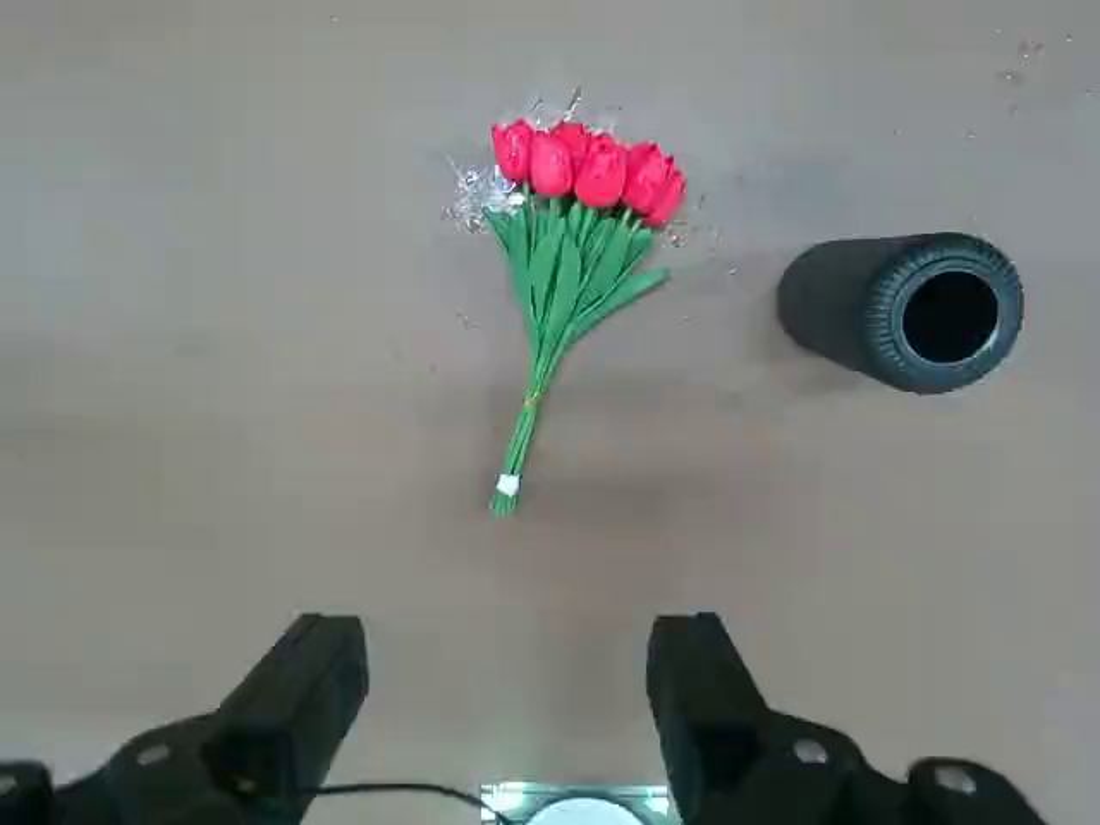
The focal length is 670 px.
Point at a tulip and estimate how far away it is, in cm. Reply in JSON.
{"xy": [602, 179], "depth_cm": 50.7}
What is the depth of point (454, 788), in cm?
71.1
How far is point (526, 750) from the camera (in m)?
0.696
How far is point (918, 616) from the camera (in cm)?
64.1
